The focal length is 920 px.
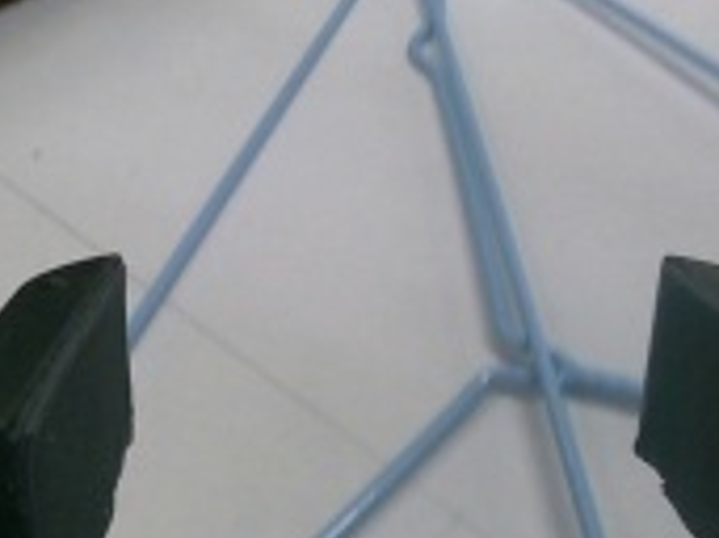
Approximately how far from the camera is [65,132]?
322 millimetres

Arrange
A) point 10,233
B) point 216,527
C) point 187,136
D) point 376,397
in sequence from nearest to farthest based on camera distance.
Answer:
point 216,527
point 376,397
point 10,233
point 187,136

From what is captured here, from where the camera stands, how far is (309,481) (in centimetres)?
22.5

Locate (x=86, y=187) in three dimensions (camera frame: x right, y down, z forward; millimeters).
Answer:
(-92, -27, 302)

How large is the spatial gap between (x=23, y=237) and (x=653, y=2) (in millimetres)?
253

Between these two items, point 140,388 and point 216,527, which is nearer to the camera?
point 216,527

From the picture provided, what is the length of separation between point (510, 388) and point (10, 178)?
183 millimetres

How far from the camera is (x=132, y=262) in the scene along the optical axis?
0.279m

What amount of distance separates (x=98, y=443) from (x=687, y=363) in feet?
0.194

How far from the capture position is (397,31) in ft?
1.177

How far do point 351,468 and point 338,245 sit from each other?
78 mm

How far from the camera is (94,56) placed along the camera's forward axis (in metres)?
0.354

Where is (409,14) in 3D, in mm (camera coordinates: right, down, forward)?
(19, -101, 366)

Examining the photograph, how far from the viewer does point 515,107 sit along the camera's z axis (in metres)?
0.323

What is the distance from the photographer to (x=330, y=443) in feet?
0.763

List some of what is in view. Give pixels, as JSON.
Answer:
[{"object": "crossing wires", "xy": [510, 254]}]

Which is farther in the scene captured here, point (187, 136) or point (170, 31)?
point (170, 31)

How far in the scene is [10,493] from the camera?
6.7 cm
